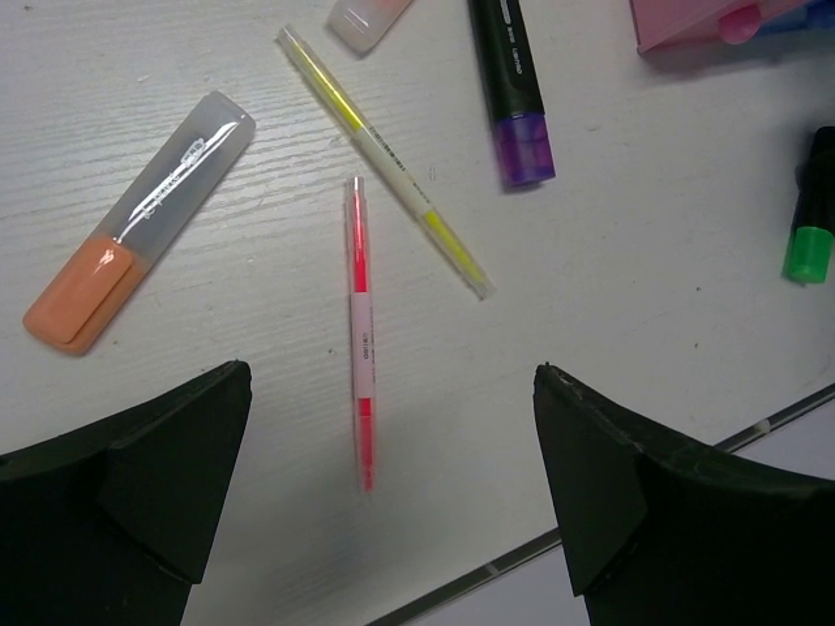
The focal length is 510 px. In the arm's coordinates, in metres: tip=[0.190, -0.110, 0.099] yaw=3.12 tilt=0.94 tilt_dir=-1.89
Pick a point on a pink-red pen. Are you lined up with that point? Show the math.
Pink-red pen: at (360, 339)
Spot straight below the gripper: (322, 353)
Gap right in the picture ≈ 0.017 m
Gap up in the picture ≈ 0.006 m
Picture right, in the arm's axes = (cos(yaw), sin(yaw)) = (cos(3.12), sin(3.12)) = (-1.000, 0.022)
Picture up, in the arm's axes = (-sin(yaw), cos(yaw)) = (-0.022, -1.000)
Move = gap right × picture right + gap up × picture up = 0.017 × (-1.000, 0.022) + 0.006 × (-0.022, -1.000) = (-0.017, -0.006) m
Goal = tip + move = (0.190, -0.110) + (-0.017, -0.006) = (0.173, -0.116) m
Length of the move = √((-0.017)² + (-0.006)²) = 0.018 m
Lined up (within 0.02 m)? 0.018 < 0.02, so yes
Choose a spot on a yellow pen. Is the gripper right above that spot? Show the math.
Yellow pen: at (392, 170)
Spot straight below the gripper: (322, 353)
Gap right in the picture ≈ 0.031 m
Gap up in the picture ≈ 0.085 m
Picture right, in the arm's axes = (cos(yaw), sin(yaw)) = (cos(3.12), sin(3.12)) = (-1.000, 0.022)
Picture up, in the arm's axes = (-sin(yaw), cos(yaw)) = (-0.022, -1.000)
Move = gap right × picture right + gap up × picture up = 0.031 × (-1.000, 0.022) + 0.085 × (-0.022, -1.000) = (-0.033, -0.084) m
Goal = tip + move = (0.190, -0.110) + (-0.033, -0.084) = (0.157, -0.194) m
Length of the move = √((-0.033)² + (-0.084)²) = 0.090 m
Lined up (within 0.02 m)? 0.090 ≥ 0.02, so no
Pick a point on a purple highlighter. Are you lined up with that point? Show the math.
Purple highlighter: at (516, 91)
Spot straight below the gripper: (322, 353)
Gap right in the picture ≈ 0.089 m
Gap up in the picture ≈ 0.126 m
Picture right, in the arm's axes = (cos(yaw), sin(yaw)) = (cos(3.12), sin(3.12)) = (-1.000, 0.022)
Picture up, in the arm's axes = (-sin(yaw), cos(yaw)) = (-0.022, -1.000)
Move = gap right × picture right + gap up × picture up = 0.089 × (-1.000, 0.022) + 0.126 × (-0.022, -1.000) = (-0.092, -0.124) m
Goal = tip + move = (0.190, -0.110) + (-0.092, -0.124) = (0.098, -0.234) m
Length of the move = √((-0.092)² + (-0.124)²) = 0.154 m
Lined up (within 0.02 m)? 0.154 ≥ 0.02, so no
